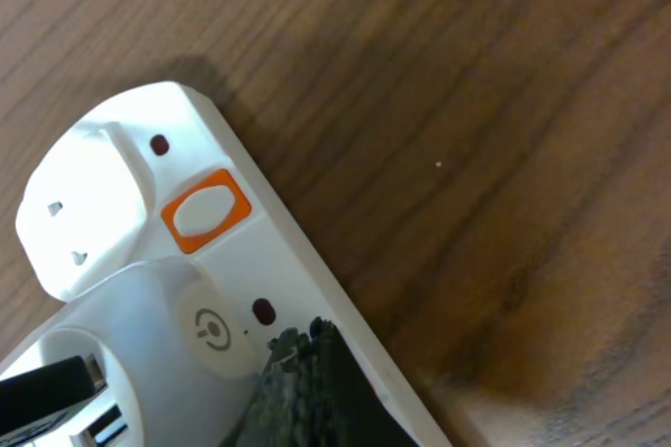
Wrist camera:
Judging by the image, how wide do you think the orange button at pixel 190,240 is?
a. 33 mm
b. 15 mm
b. 15 mm
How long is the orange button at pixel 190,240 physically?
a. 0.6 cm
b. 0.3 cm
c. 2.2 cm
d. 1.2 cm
c. 2.2 cm
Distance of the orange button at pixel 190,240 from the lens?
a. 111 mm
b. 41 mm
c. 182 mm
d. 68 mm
a. 111 mm
